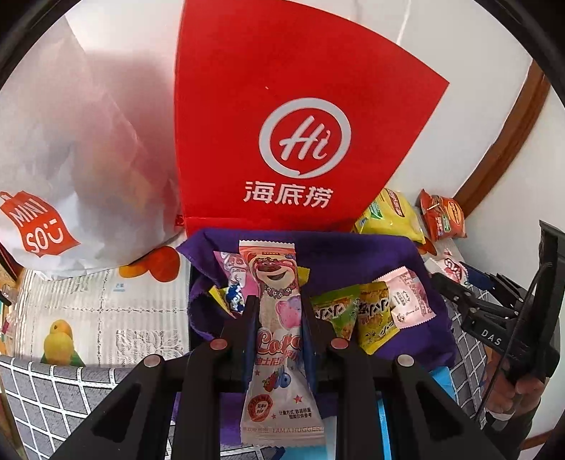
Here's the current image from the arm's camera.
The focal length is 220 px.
Camera-to-spot at (151, 302) range?
[a] 200 mm [b] 357 mm [c] 638 mm
Answer:
a
How far back from the lens is the spot at (259, 251)?
[a] 29 mm [b] 294 mm [c] 63 mm [d] 136 mm
Answer:
d
farther from camera: the tall paper bag near (281, 115) or the long snack packet near (277, 319)?
[a] the tall paper bag [b] the long snack packet
Answer:
a
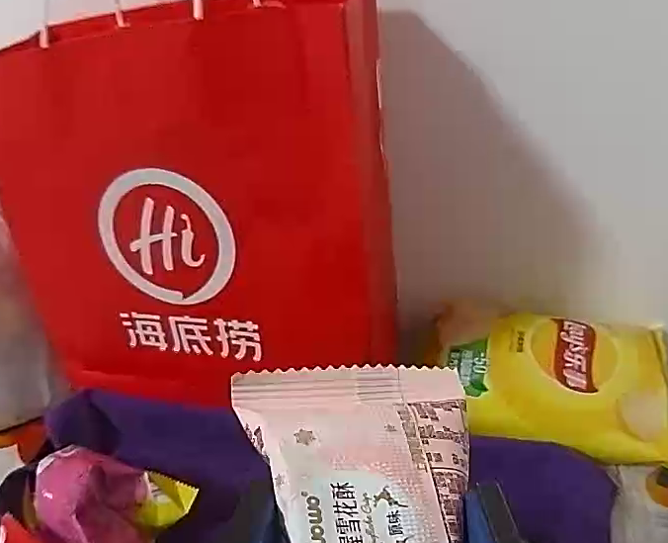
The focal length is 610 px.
Camera-to-pale pink snack packet near (371, 531) range?
[a] 216 mm [b] 52 mm [c] 440 mm [d] 106 mm
Answer:
d
How far back from the lens is the spot at (225, 132)?
[a] 445 mm [b] 172 mm [c] 277 mm
Answer:
c
farther from camera: the purple cloth bag near (547, 492) or the yellow chip bag near (569, 384)?
[a] the yellow chip bag [b] the purple cloth bag
Answer:
a
